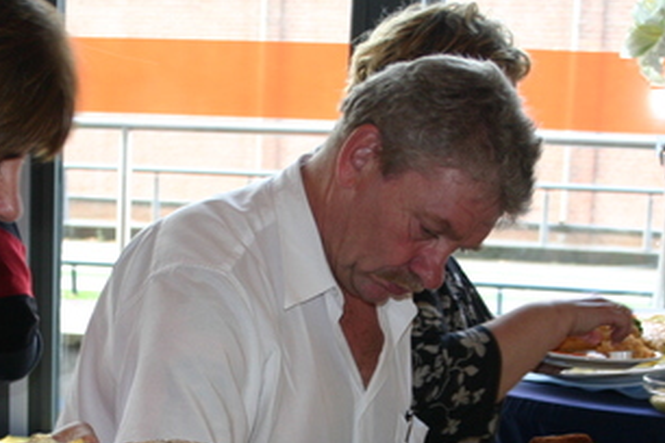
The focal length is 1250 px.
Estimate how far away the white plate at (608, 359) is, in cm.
273.8
